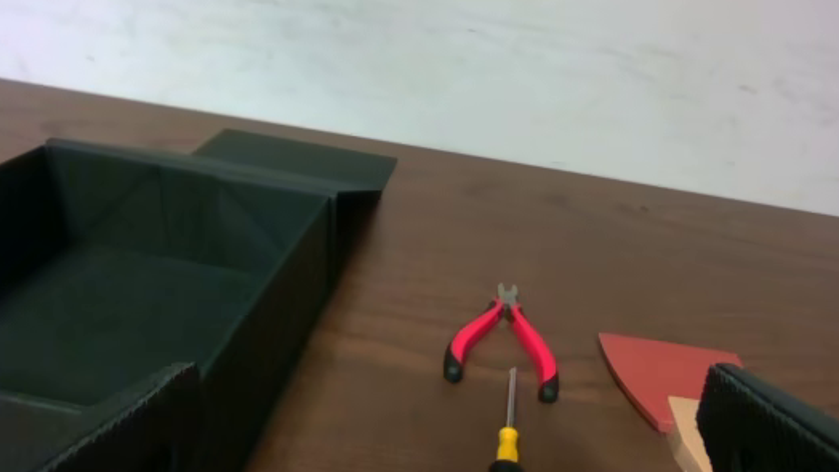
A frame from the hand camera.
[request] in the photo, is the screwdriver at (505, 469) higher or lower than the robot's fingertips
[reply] The screwdriver at (505, 469) is lower in the photo.
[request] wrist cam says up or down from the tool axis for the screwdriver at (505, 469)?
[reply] The gripper should go down.
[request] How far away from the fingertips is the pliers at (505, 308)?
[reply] The fingertips are 28.5 centimetres from the pliers at (505, 308).
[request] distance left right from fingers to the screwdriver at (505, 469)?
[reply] 2.7 centimetres to the right, approximately.
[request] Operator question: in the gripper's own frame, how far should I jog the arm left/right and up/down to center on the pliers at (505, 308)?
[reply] To center the pliers at (505, 308) on the tool axis, the gripper moves 3.9 centimetres to the right and 14.4 centimetres down.
